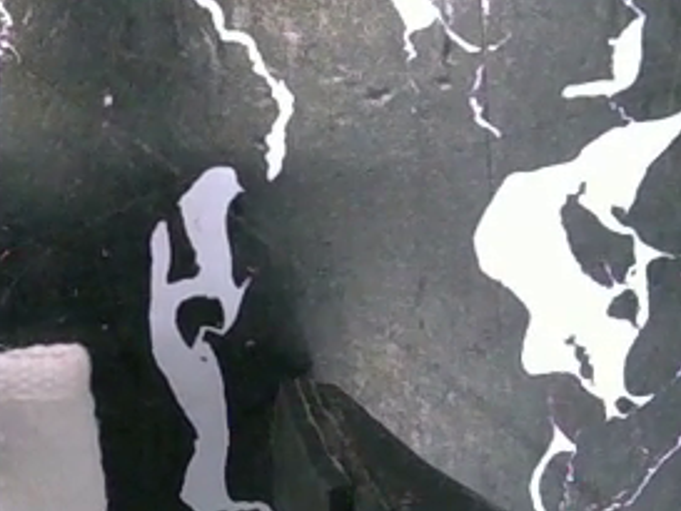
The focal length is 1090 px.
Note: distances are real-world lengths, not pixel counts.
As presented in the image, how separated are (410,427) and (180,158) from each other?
5.2cm

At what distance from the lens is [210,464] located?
0.510 feet

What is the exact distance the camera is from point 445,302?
6.17 inches

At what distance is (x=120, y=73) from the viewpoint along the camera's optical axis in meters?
0.140

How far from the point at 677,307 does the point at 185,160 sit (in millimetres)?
74

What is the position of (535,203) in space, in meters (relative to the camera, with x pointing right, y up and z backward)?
(0.026, 0.007, -0.156)

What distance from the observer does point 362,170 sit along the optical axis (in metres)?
0.150

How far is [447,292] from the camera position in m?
0.156

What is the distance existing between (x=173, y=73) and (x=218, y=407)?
48mm

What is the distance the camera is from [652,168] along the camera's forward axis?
158 millimetres

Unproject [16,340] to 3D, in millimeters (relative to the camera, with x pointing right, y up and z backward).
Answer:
(-45, -12, -146)

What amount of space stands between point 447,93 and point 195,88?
0.034 metres

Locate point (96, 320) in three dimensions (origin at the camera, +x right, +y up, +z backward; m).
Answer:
(-0.034, -0.009, -0.147)

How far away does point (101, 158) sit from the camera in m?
0.142

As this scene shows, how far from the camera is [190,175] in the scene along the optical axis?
0.477ft

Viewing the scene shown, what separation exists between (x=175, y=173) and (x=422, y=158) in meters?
0.034

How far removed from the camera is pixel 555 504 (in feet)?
0.550
